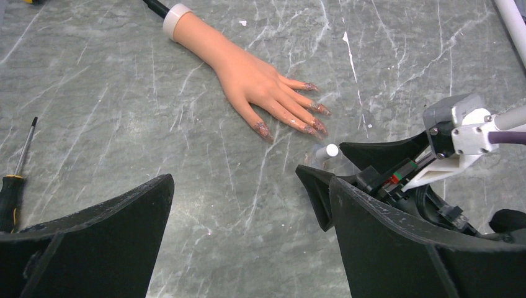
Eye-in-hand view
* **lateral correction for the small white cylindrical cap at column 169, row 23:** left
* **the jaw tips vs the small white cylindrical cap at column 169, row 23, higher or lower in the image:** lower
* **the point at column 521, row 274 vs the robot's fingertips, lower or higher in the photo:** lower
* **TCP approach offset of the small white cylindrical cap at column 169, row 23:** 274mm
